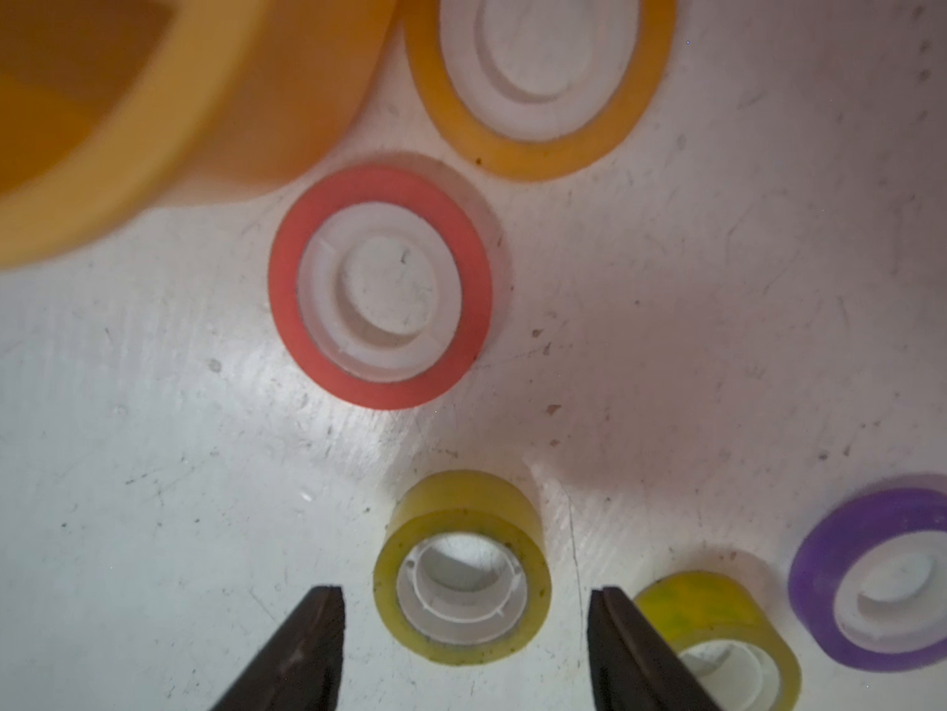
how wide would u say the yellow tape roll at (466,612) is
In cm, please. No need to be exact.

The yellow tape roll at (466,612): about 5 centimetres.

